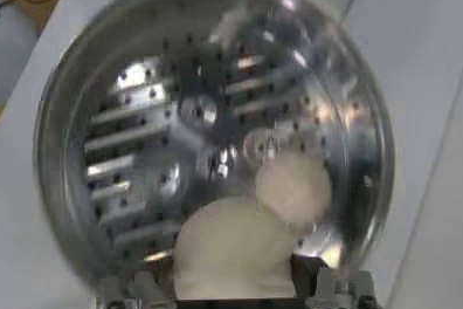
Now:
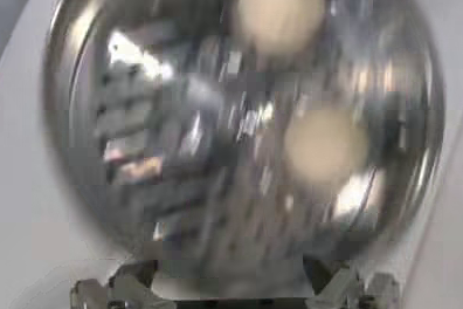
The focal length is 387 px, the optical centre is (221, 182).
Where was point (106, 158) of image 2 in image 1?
[95, 196]
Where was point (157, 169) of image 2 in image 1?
[141, 206]
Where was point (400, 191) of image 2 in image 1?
[357, 227]
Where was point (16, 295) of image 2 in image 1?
out of view
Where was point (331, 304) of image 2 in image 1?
on the gripper
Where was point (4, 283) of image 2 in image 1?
out of view
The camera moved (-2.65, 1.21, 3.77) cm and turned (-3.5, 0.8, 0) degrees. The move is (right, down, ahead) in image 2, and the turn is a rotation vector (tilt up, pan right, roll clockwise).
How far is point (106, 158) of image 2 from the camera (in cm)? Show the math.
Match in image 1: (95, 196)
Lens distortion: small
Corrected for the turn = (95, 196) rotated by (3.5, -0.8, 0) degrees = (89, 172)
Disparity in x = 89 − 106 = -17 px
Pixels from centre = 89 − 221 = -132 px
Depth = (focal length × move right − pixels from centre × move ahead) ÷ disparity = (387 × (-2.65) − (-132) × 3.77) ÷ (-17) = (-1025.55 − (-497.64)) ÷ (-17) = -527.91 ÷ (-17) = 31.1 cm
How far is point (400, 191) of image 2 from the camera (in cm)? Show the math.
Match in image 1: (357, 227)
Lens distortion: small
Corrected for the turn = (357, 227) rotated by (3.5, -0.8, 0) degrees = (350, 203)
Disparity in x = 350 − 400 = -50 px
Pixels from centre = 350 − 221 = 129 px
Depth = (focal length × move right − pixels from centre × move ahead) ÷ disparity = (387 × (-2.65) − 129 × 3.77) ÷ (-50) = (-1025.55 − 486.33) ÷ (-50) = -1511.88 ÷ (-50) = 30.2 cm
